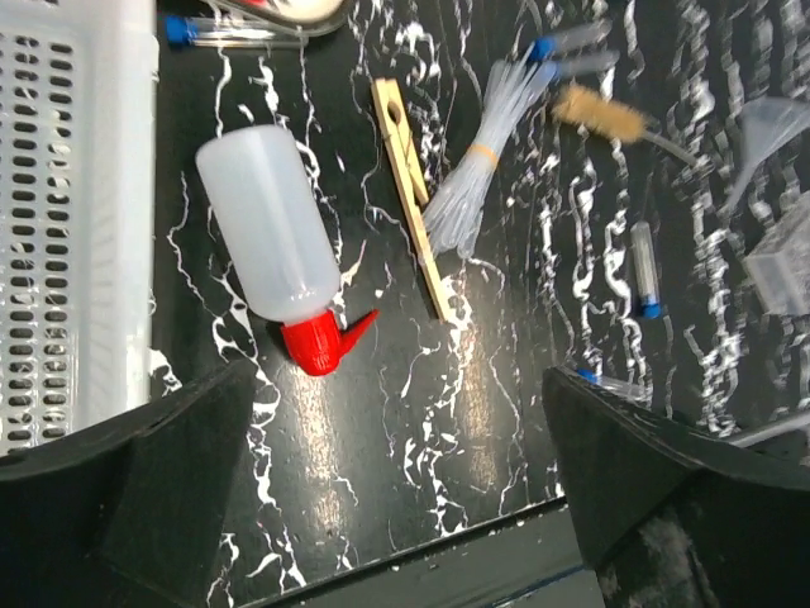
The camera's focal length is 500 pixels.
how far away is the red nozzle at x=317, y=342 from the gripper's fingertips in x, y and z? use cm and camera axes x right, y down, z forward, measuring from the fingertips.
Answer:
(-5.3, 0.1, 15.1)
Along the camera's axes (x right, y down, z forward), how many cm is the wooden clothespin from the gripper's fingertips in x, in y, and in z? Make each value positive if it lies on that axis's positive side of the fingertips.
Answer:
(-1.1, -16.3, 20.3)
Give the white squeeze bottle's location relative to the fingertip point as (x, y, z) in cm; axes follow the camera with x right, y down, z forward.
Answer:
(-8.5, -9.8, 12.5)
